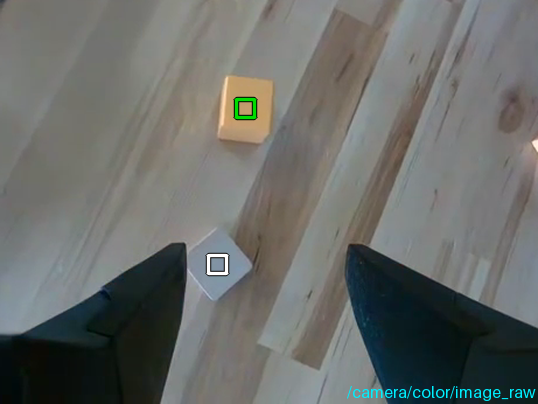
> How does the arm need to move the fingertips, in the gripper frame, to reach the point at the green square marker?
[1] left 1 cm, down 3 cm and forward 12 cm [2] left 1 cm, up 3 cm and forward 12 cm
2
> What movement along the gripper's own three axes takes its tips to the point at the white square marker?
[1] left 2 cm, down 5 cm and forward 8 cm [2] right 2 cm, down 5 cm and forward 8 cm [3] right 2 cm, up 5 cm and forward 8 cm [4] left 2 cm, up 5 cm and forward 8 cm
1
